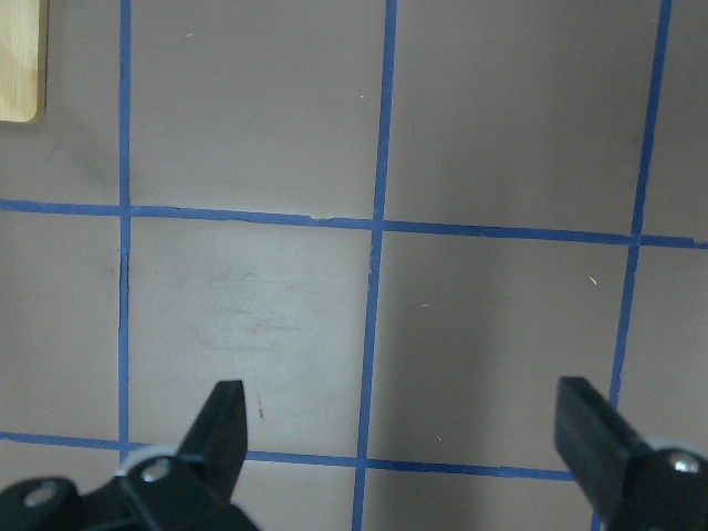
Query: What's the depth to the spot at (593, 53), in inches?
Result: roughly 18.1 in
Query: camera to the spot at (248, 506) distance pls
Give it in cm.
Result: roughly 52.3 cm
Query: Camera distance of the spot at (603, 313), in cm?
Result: roughly 48.9 cm
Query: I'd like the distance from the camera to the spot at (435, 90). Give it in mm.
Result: roughly 466 mm
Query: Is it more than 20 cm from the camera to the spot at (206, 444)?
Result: no
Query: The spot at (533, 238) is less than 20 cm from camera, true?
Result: no
